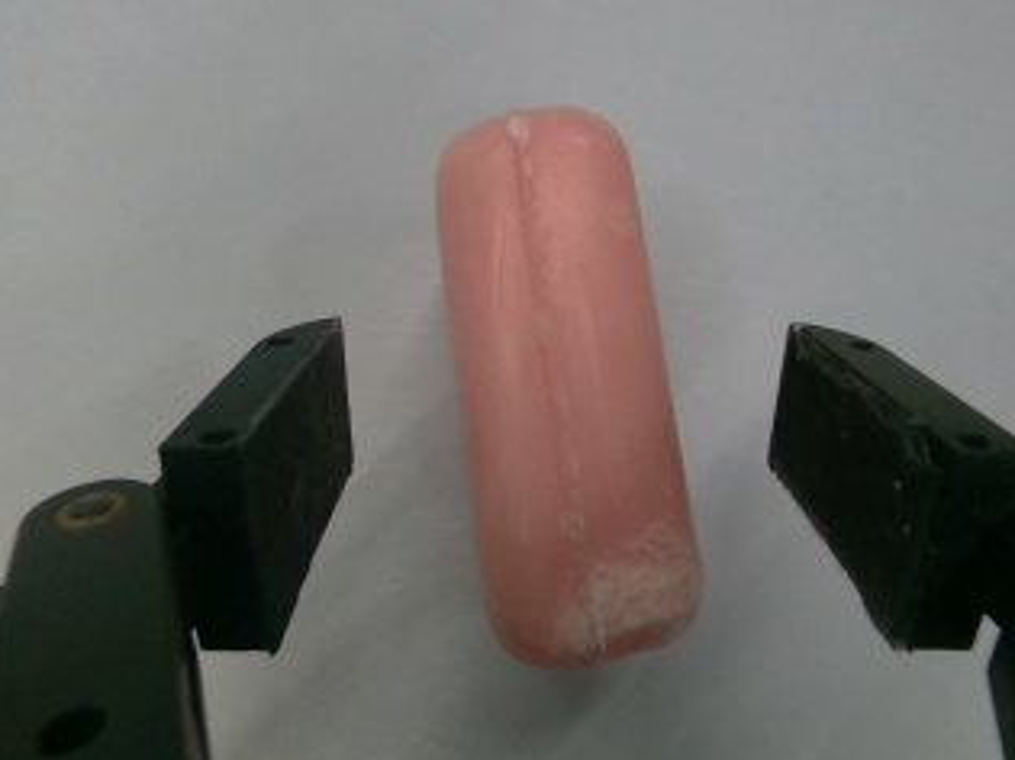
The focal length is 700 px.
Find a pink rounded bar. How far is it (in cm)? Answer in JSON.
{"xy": [591, 571], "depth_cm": 9.0}
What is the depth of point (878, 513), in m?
0.083
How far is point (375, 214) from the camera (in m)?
0.153
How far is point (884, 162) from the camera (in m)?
0.159
